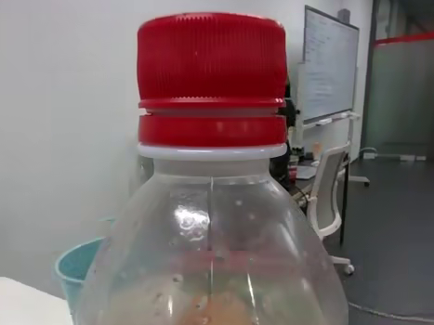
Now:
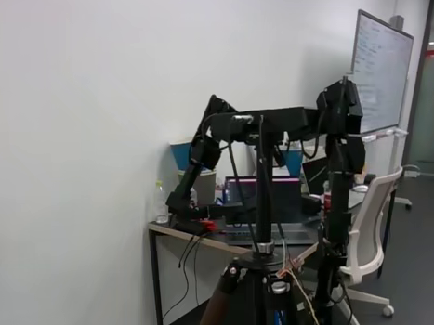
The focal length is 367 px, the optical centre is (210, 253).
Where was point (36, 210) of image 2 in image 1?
[37, 191]
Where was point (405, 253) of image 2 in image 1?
[364, 222]
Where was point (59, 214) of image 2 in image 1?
[55, 194]
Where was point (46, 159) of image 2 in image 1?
[43, 146]
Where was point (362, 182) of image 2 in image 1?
[319, 158]
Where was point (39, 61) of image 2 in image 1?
[32, 61]
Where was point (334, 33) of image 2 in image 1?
[286, 27]
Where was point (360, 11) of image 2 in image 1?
[306, 6]
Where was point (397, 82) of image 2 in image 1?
[347, 69]
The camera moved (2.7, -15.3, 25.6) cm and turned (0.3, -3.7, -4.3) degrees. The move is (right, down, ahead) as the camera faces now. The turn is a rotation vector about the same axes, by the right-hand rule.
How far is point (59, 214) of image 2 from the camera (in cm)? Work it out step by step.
Match in image 1: (55, 194)
Lens distortion: small
Without the rotation = (55, 194) rotated by (-0.3, 3.7, 4.3) degrees = (87, 187)
Parallax in x = 87 − 59 = 28 px
Pixels from centre = 87 − 210 = -123 px
Depth = (focal length × move right − pixels from centre × move ahead) ÷ parallax = (367 × 2.7 − (-123) × 25.6) ÷ 28 = (990.9 − (-3148.8)) ÷ 28 = 4139.7 ÷ 28 = 147.8 cm
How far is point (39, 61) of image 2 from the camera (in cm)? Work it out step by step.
Match in image 1: (32, 61)
Lens distortion: small
Without the rotation = (32, 61) rotated by (-0.3, 3.7, 4.3) degrees = (75, 57)
Parallax in x = 75 − 39 = 36 px
Pixels from centre = 75 − 210 = -135 px
Depth = (focal length × move right − pixels from centre × move ahead) ÷ parallax = (367 × 2.7 − (-135) × 25.6) ÷ 36 = (990.9 − (-3456)) ÷ 36 = 4446.9 ÷ 36 = 123.5 cm
